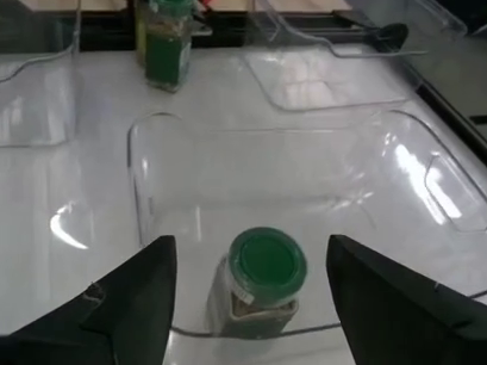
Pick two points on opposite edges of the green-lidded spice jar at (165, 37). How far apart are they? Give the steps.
Real span ~ 5.1 cm
Opposite edges: (145, 37), (191, 39)
Span in pixels = sqrt((191 - 145)**2 + (39 - 37)**2) = 46 px
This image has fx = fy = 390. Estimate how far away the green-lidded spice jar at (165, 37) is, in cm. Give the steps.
Distance from the camera = focal length * real span / span in pixels = 390 * 5.1 / 46 = 43.2 cm
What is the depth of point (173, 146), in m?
0.42
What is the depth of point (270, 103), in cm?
49.4
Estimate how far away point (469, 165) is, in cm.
47.8
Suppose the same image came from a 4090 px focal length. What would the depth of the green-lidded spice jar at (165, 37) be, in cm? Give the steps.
Distance from the camera = focal length * real span / span in pixels = 4090 * 5.1 / 46 = 453.5 cm
